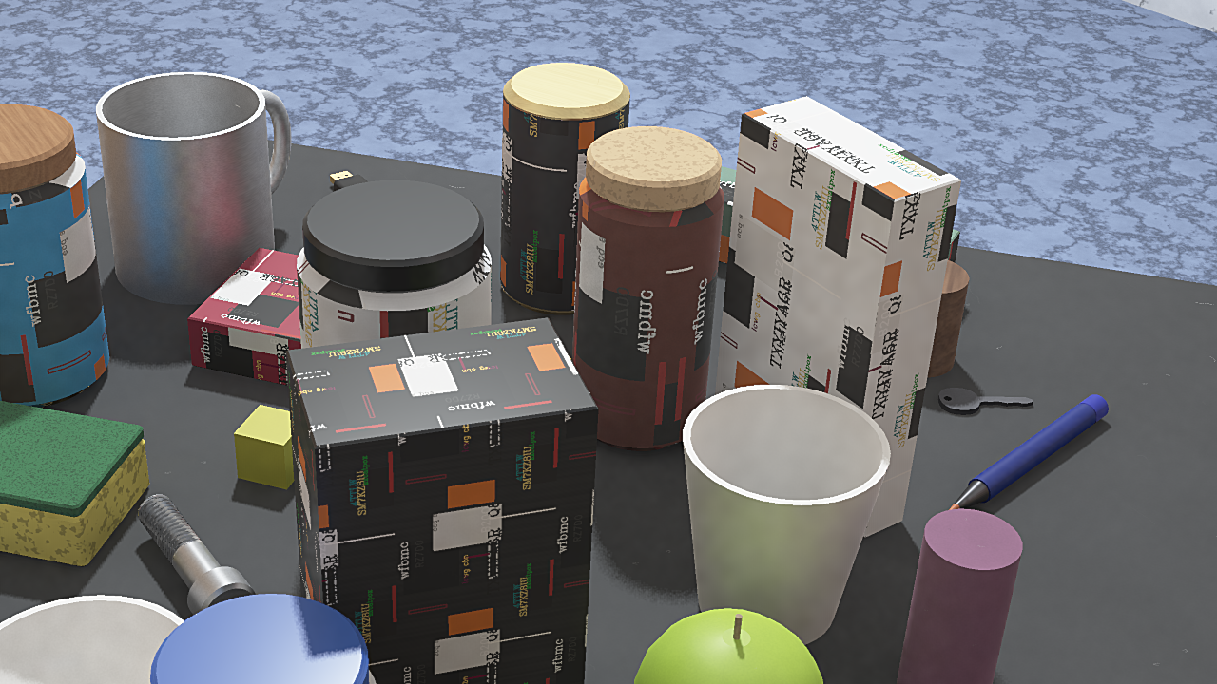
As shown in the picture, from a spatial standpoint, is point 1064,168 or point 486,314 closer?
point 486,314

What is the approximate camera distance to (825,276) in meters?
0.717

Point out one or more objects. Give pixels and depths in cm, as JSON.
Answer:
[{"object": "can", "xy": [550, 175], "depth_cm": 87.3}, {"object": "bolt", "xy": [190, 556], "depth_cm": 70.6}]

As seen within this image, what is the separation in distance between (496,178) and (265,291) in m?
0.227

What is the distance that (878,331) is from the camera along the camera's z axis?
70.2 centimetres

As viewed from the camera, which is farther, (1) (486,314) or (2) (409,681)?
(1) (486,314)

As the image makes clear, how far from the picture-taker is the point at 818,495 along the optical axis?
72.7 centimetres

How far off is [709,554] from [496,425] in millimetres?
161

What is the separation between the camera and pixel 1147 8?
4.040m

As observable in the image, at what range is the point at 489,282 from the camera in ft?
2.304

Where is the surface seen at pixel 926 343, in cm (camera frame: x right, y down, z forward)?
(13.6, 0.1, 72.6)

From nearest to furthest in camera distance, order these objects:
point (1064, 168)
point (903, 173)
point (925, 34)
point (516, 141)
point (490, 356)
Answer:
point (490, 356), point (903, 173), point (516, 141), point (1064, 168), point (925, 34)

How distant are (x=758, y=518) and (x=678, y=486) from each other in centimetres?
14.2

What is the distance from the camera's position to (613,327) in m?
0.778

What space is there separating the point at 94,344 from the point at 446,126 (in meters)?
2.511

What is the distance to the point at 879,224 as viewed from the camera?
0.679 meters

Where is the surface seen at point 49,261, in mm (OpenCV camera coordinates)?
(-258, -37, 785)

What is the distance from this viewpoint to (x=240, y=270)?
0.889 meters
